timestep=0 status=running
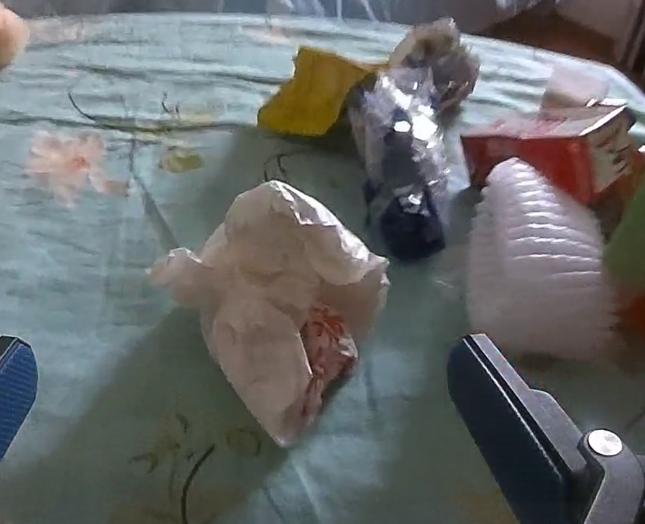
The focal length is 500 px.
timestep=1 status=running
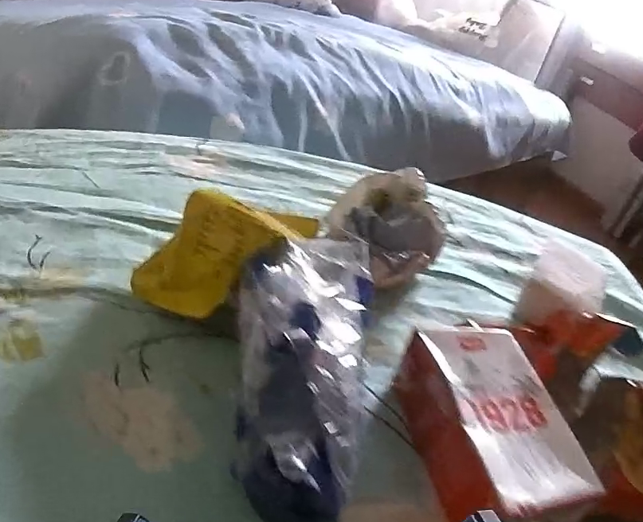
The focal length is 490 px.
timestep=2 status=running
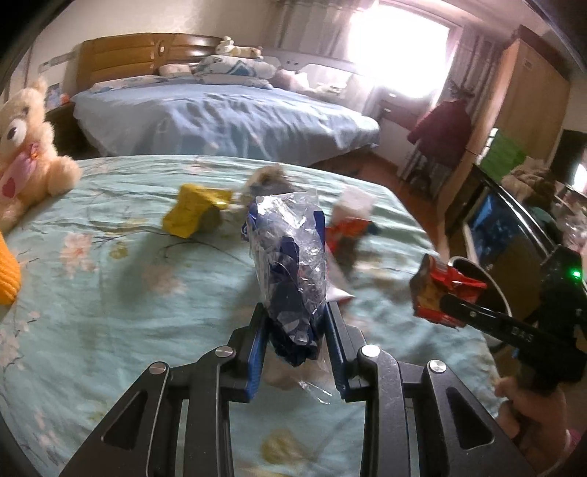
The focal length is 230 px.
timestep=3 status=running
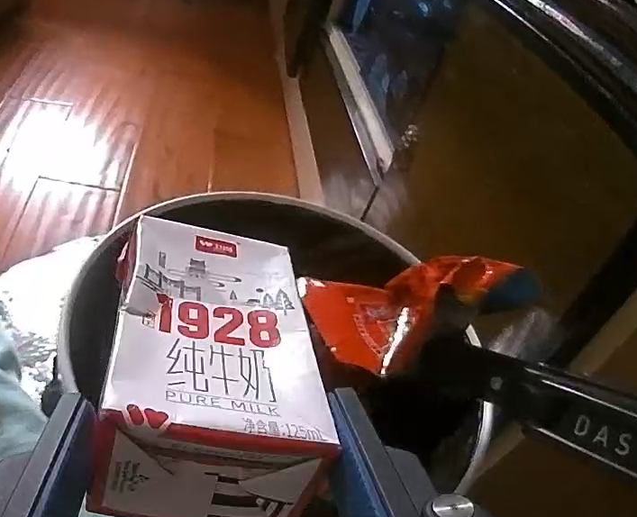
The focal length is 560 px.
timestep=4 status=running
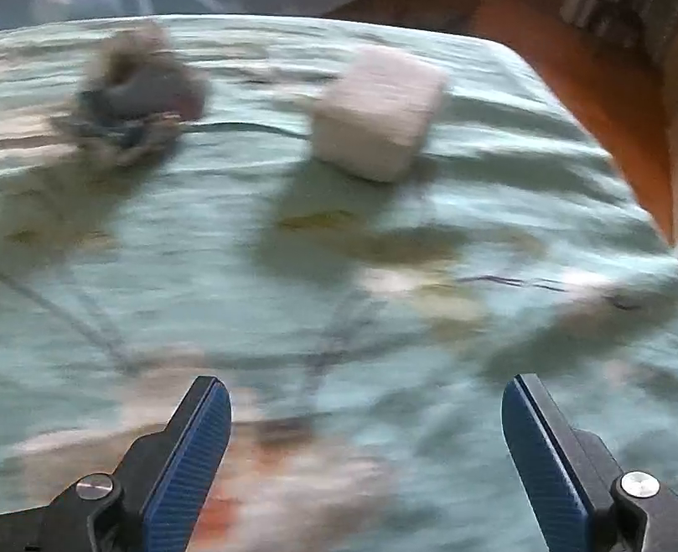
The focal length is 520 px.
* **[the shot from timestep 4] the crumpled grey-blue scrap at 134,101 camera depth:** 21 cm
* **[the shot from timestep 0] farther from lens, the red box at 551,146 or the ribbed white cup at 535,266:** the red box
